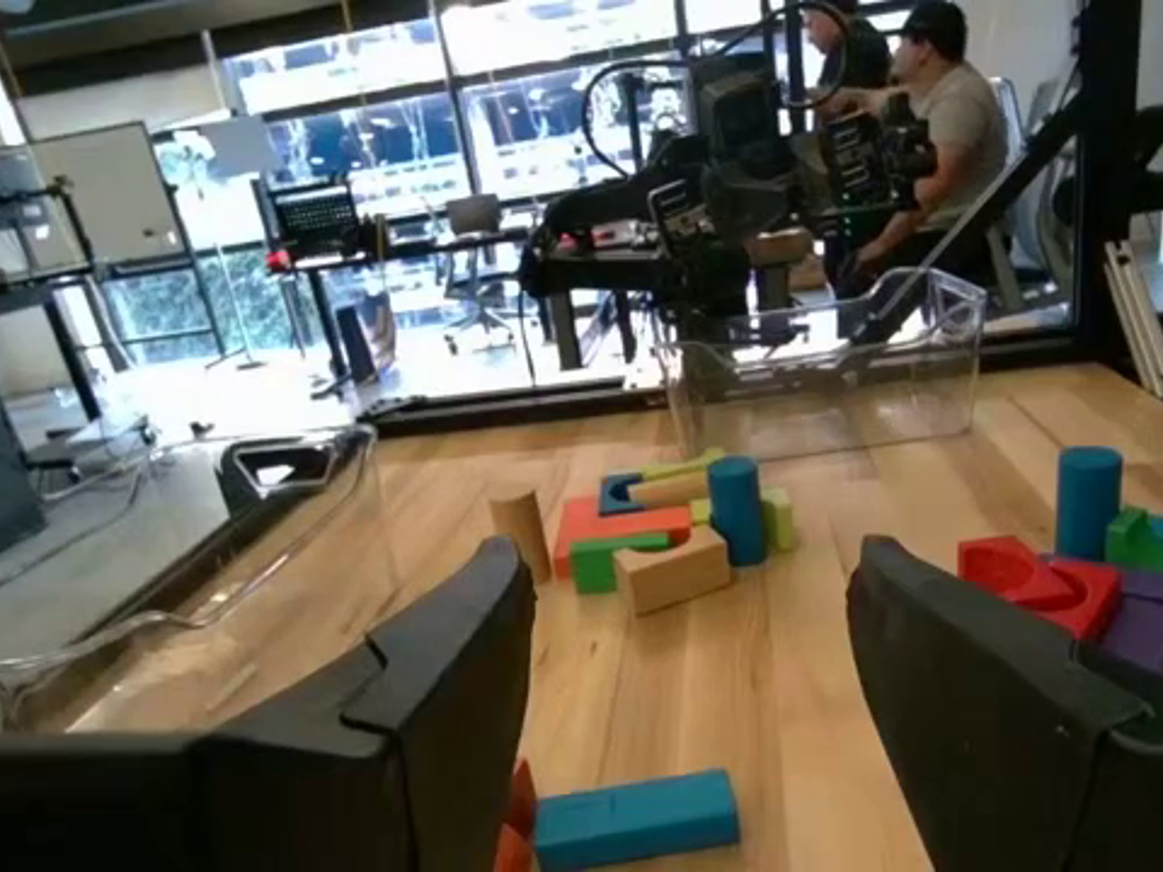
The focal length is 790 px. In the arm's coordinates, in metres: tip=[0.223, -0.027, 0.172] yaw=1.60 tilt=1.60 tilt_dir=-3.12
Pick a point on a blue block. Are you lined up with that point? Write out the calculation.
Blue block: at (669, 815)
Going straight down, the gripper lands: below the image
Error right in the image ≈ -0.015 m
Error up in the image ≈ 0.123 m
Image right, in the arm's axes = (cos(yaw), sin(yaw)) = (cos(1.60), sin(1.60)) = (-0.029, 1.000)
Image up, in the arm's axes = (-sin(yaw), cos(yaw)) = (-1.000, -0.029)
Move = error right × image right + error up × image up = -0.015 × (-0.029, 1.000) + 0.123 × (-1.000, -0.029) = (-0.123, -0.019) m
Target = tip + move = (0.223, -0.027) + (-0.123, -0.019) = (0.100, -0.046) m
Length of the move = √((-0.123)² + (-0.019)²) = 0.124 m
Lined up (within 0.02 m)? 0.124 ≥ 0.02, so no
